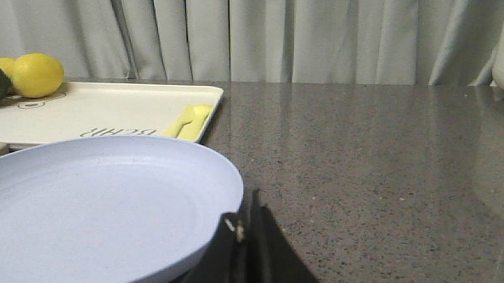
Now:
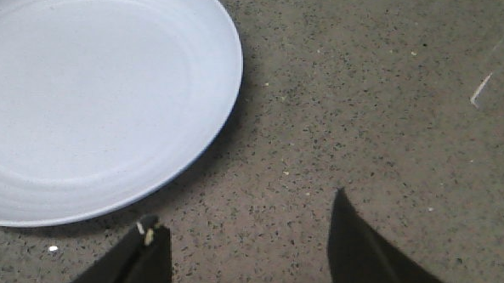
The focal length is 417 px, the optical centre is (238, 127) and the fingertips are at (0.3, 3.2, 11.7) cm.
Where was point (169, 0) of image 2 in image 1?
[182, 164]
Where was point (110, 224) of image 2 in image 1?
out of view
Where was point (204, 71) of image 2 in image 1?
[209, 208]
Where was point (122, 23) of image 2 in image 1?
[138, 181]
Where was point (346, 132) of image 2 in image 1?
[349, 253]
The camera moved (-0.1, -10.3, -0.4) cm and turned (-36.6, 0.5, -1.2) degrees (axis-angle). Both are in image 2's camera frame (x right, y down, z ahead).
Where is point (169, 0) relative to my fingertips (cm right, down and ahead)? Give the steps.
Same point in image 1: (182, 164)
Lens distortion: small
With the camera's turn undone = (182, 164) rotated by (36.6, -0.5, 1.2) degrees = (171, -131)
Disparity in y = -131 - 0 = -131 px
Pixels from centre = -131 - 127 = -258 px
Depth = (focal length * move down - pixels from centre * move ahead) / disparity = (417 * (-10.3) - (-258) * (-0.4)) / (-131) = (-4295.1 - 103.2) / (-131) = -4398.3 / (-131) = 33.6 cm
Right of the camera = (x - centre x) * depth / focal length = (169 - 238) * 33.6 / 417 = -5.6 cm
Down from the camera = (y - centre y) * depth / focal length = (0 - 127) * 33.6 / 417 = -10.2 cm
From the fingertips = (right, down, depth) - fingertips = (-5.6, -10.2, 33.6) - (0.3, 3.2, 11.7) = (-5.9, -13.4, 21.9) cm
Would the fingertips close on that exact spot? no
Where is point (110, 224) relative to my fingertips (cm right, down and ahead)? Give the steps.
Same point in image 1: out of view, so can't triangulate
Depth ~ 24.5 cm
Right of the camera = (x - centre x) * depth / focal length = (110 - 238) * 24.5 / 417 = -7.5 cm
Down from the camera = (y - centre y) * depth / focal length = (224 - 127) * 24.5 / 417 = 5.7 cm
From the fingertips = (right, down, depth) - fingertips = (-7.5, 5.7, 24.5) - (0.3, 3.2, 11.7) = (-7.8, 2.5, 12.8) cm
Would the fingertips close on that exact spot? no
